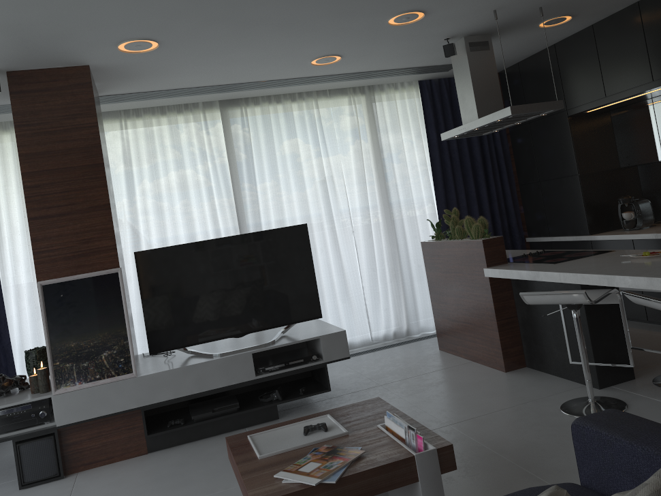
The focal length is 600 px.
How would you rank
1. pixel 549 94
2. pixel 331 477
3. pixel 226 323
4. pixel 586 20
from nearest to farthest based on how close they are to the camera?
pixel 331 477, pixel 226 323, pixel 586 20, pixel 549 94

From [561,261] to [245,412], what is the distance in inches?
91.6

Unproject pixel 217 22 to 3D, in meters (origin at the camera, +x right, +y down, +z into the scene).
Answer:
(-0.67, -1.34, 3.46)

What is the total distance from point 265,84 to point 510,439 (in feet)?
11.3

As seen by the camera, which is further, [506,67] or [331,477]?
[506,67]

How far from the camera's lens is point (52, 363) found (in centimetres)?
378

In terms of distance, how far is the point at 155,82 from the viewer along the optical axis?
4527mm

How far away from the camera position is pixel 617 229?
558 cm

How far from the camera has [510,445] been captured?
318 cm

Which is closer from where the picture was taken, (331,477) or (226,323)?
(331,477)

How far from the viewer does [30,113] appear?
3763 mm

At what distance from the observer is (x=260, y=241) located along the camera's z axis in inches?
171

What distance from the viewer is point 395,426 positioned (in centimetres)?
264

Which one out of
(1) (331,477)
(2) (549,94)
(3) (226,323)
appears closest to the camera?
(1) (331,477)

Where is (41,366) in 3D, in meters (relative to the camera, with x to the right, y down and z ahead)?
(-1.84, 0.75, 3.90)

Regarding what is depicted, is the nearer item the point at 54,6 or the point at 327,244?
the point at 54,6

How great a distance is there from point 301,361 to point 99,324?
1.35m

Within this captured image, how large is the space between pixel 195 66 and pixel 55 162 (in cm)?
119

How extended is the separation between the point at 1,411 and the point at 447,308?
10.9 feet

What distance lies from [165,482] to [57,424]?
835 millimetres

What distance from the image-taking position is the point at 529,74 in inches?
229

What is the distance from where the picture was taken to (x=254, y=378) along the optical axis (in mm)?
4121

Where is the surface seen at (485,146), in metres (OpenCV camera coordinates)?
(1.64, -1.07, 6.31)
